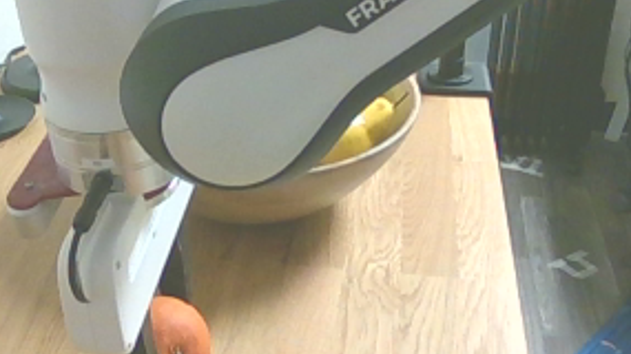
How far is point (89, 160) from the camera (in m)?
0.50
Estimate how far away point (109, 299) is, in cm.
48.4
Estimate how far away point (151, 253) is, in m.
0.54
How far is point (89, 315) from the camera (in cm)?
49.1
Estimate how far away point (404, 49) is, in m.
0.36
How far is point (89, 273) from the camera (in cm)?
48.0
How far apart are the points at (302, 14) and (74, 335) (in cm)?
24.7
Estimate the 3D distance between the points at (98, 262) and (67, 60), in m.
0.11
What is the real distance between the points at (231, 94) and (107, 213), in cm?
16.5
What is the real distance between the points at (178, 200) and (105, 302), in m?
0.13
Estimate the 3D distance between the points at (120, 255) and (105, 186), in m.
0.04
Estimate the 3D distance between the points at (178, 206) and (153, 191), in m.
0.07
